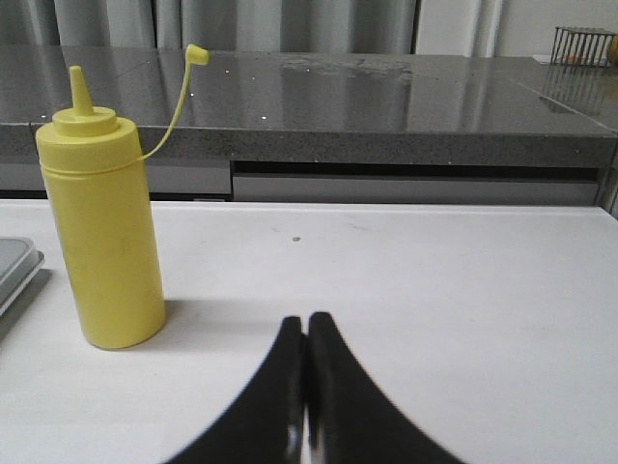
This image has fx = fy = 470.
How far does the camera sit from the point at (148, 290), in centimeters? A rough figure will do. Approximately 36 cm
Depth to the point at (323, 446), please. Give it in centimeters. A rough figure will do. Approximately 7 cm
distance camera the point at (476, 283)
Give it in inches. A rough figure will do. Approximately 18 in
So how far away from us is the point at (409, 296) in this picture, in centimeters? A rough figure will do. Approximately 43 cm
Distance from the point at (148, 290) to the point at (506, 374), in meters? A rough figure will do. Approximately 0.27 m
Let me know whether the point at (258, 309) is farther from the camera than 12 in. Yes
